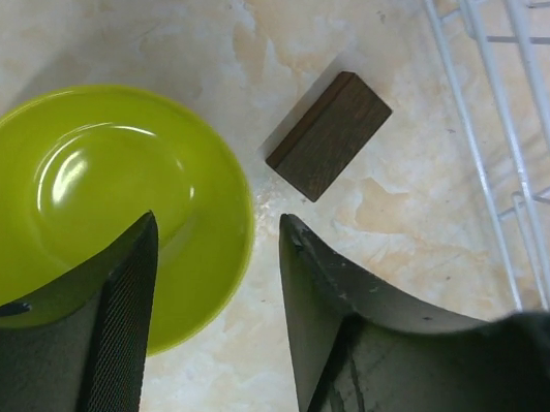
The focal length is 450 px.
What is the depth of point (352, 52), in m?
0.220
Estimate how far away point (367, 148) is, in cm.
23.5
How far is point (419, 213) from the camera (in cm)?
25.2
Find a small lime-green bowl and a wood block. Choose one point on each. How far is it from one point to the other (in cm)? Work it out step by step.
Small lime-green bowl: pixel (100, 154), depth ≈ 19.9 cm
Wood block: pixel (347, 115), depth ≈ 21.3 cm
Gap in the image plane ≈ 11.6 cm
Depth gap = 21.3 − 19.9 = 1.4 cm
Distance = √(gap in the image plane² + depth gap²) = √(11.6² + 1.4²) = 11.7 cm
